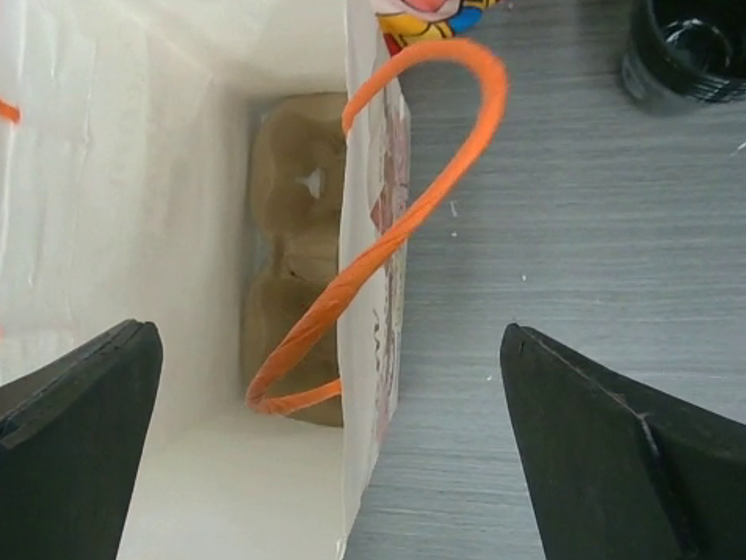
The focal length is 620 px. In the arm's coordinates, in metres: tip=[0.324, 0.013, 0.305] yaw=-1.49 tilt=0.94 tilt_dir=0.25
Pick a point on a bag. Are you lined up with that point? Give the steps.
Bag: at (159, 21)
Where the gripper would land if it went straight down: (425, 303)
Error right in the image ~ -0.098 m
Error up in the image ~ 0.126 m
Image right, in the arm's axes = (cos(yaw), sin(yaw)) = (cos(-1.49), sin(-1.49)) = (0.081, -0.997)
Image up, in the arm's axes = (-sin(yaw), cos(yaw)) = (0.997, 0.081)
Move = error right * image right + error up * image up = -0.098 * (0.081, -0.997) + 0.126 * (0.997, 0.081) = (0.118, 0.108) m
Target = tip + move = (0.324, 0.013) + (0.118, 0.108) = (0.442, 0.121) m
Length of the move = sqrt(0.118**2 + 0.108**2) = 0.160 m
Lined up (within 0.02 m)? 0.160 >= 0.02, so no
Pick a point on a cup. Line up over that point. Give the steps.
Cup: at (737, 10)
Where the gripper would land if it went straight down: (425, 303)
Error right in the image ~ 0.182 m
Error up in the image ~ 0.168 m
Image right, in the arm's axes = (cos(yaw), sin(yaw)) = (cos(-1.49), sin(-1.49)) = (0.081, -0.997)
Image up, in the arm's axes = (-sin(yaw), cos(yaw)) = (0.997, 0.081)
Move = error right * image right + error up * image up = 0.182 * (0.081, -0.997) + 0.168 * (0.997, 0.081) = (0.182, -0.168) m
Target = tip + move = (0.324, 0.013) + (0.182, -0.168) = (0.506, -0.155) m
Length of the move = sqrt(0.182**2 + (-0.168)**2) = 0.248 m
Lined up before moving (within 0.02 m)? 0.248 >= 0.02, so no
